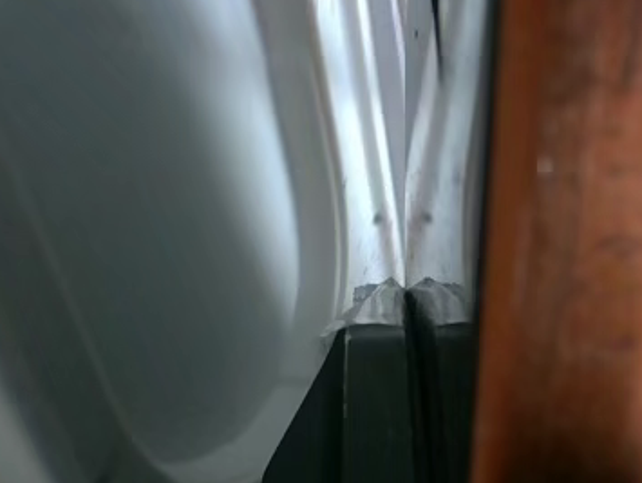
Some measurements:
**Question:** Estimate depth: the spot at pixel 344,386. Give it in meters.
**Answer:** 0.070 m

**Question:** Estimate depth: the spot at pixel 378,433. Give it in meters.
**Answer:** 0.064 m

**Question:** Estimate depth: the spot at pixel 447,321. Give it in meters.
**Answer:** 0.075 m

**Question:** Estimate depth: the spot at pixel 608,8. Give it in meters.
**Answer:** 0.040 m

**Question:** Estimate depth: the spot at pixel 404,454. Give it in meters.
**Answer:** 0.062 m

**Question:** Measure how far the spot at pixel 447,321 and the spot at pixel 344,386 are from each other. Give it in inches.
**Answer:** 0.5 in

